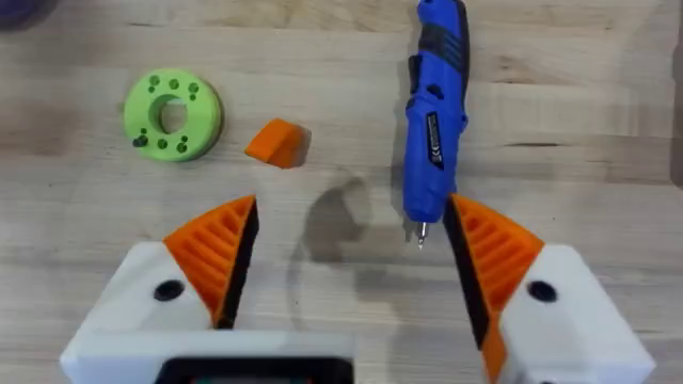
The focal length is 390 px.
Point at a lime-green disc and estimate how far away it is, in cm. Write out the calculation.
Position in the image: (164, 85)
Opposite edges: (124, 114), (220, 114)
Size in the image = 220 - 124 = 96 px
Actual size ~ 9.1 cm
Depth = focal length * actual size / size in the image = 390 * 9.1 / 96 = 37.0 cm
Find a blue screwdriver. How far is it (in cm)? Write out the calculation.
Position in the image: (440, 64)
Opposite edges: (407, 122), (466, 125)
Size in the image = sqrt((466 - 407)**2 + (125 - 122)**2) = 59 px
Actual size ~ 5.2 cm
Depth = focal length * actual size / size in the image = 390 * 5.2 / 59 = 34.4 cm
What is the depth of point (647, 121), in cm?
37.0
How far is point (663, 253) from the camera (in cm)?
36.8
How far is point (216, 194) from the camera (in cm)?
38.5
